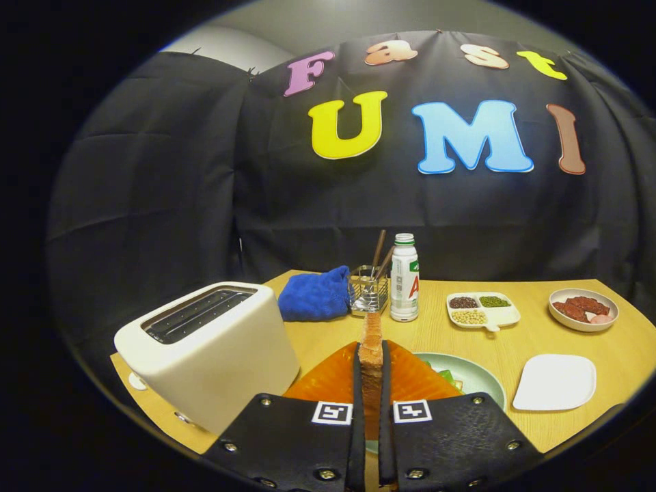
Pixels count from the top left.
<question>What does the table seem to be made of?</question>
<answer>Light-coloured wood</answer>
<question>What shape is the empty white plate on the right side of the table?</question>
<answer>It is roughly square with rounded corners.</answer>
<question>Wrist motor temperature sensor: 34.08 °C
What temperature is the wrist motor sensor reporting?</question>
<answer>The wrist motor sensor reports 34.08 °C.</answer>
<question>the depth at the pale green plate near (487, 379)? Use a full sentence.</question>
<answer>The distance from the camera to the pale green plate near (487, 379) is 6.9 in.</answer>
<question>How much is the distance from the spot at (450, 303) to the toaster near (210, 348)? Use a full sentence.</question>
<answer>The 3D distance between the spot at (450, 303) and the toaster near (210, 348) comes to 18.8 in.</answer>
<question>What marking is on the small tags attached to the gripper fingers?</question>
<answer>Black and white square marker patterns</answer>
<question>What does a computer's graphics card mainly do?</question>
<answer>It processes and renders the images shown on a screen.</answer>
